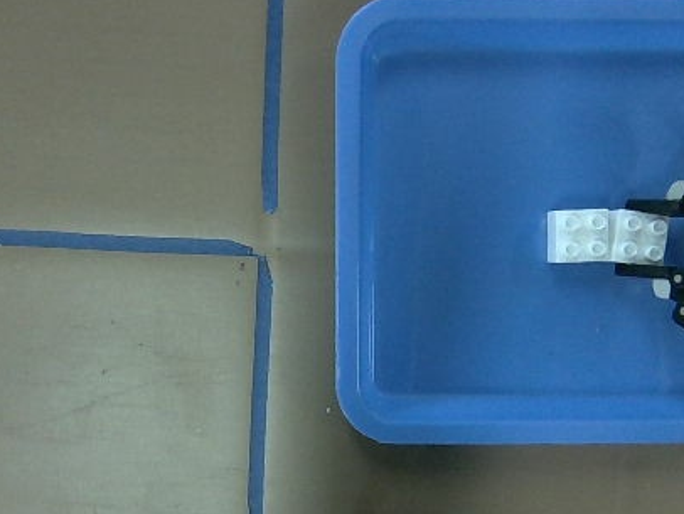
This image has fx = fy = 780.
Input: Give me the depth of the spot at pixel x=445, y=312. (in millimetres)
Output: roughly 502 millimeters
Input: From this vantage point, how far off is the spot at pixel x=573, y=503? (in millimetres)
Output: roughly 509 millimeters
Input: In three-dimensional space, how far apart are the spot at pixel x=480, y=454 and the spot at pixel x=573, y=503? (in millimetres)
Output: roughly 70 millimeters
